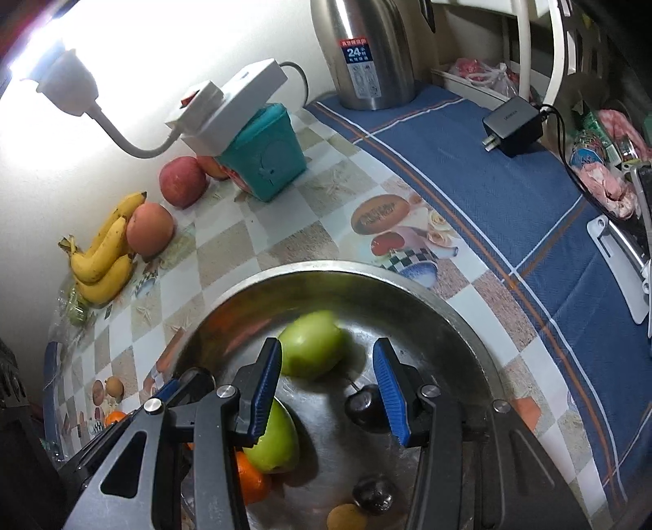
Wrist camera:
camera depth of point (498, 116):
174mm
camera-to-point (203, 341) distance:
174mm
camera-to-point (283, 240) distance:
224mm
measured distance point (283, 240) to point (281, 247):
8mm
